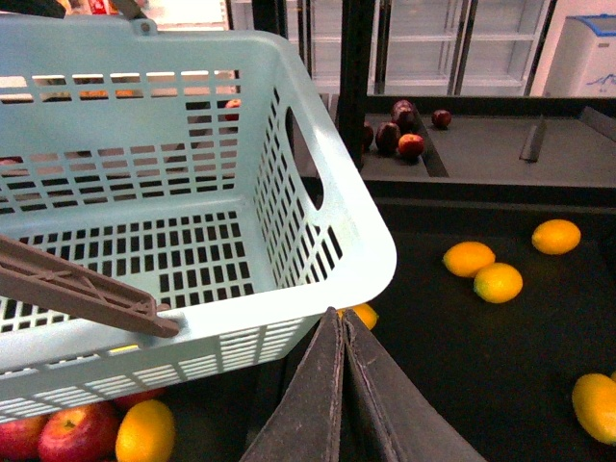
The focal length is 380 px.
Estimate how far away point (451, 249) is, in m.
0.709
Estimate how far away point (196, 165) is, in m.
0.411
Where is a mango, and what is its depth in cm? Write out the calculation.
Pixel: (596, 407)
Endpoints: (593, 373), (593, 437)
Size in pixels = 437 - 373 = 64 px
Real size ~ 7.6 cm
Depth = focal length * real size / size in pixels = 380 * 7.6 / 64 = 45.1 cm
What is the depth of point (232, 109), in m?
0.373
